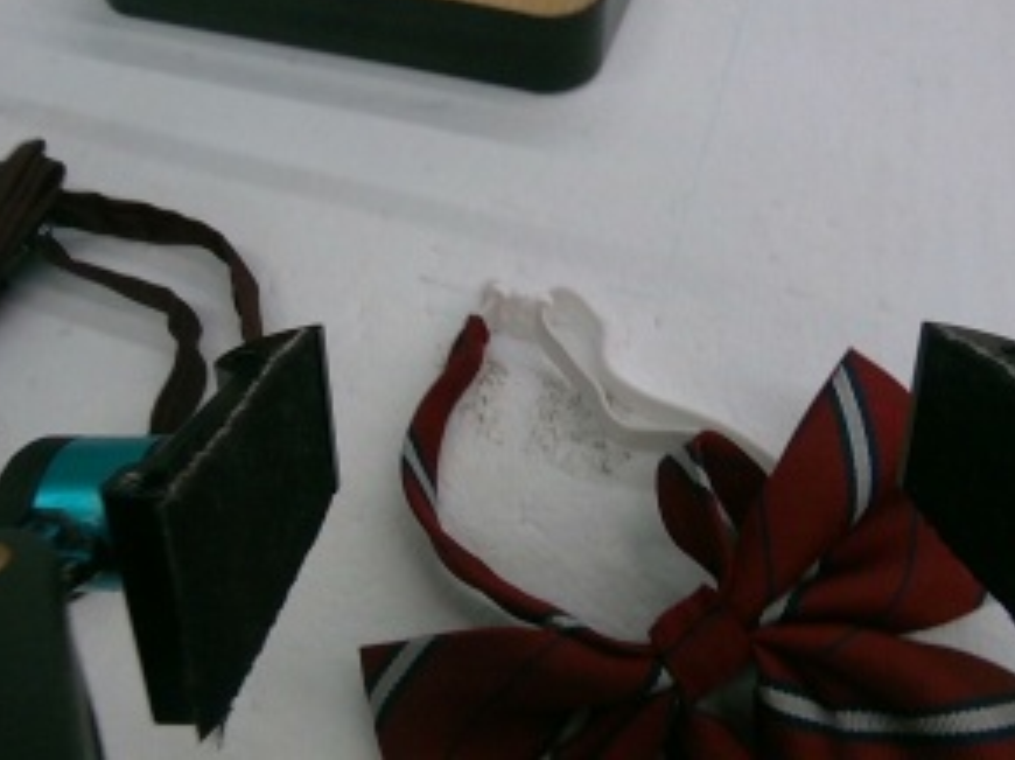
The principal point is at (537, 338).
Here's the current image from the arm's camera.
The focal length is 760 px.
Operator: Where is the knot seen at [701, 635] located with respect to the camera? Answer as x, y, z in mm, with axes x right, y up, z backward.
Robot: (31, -56, -142)
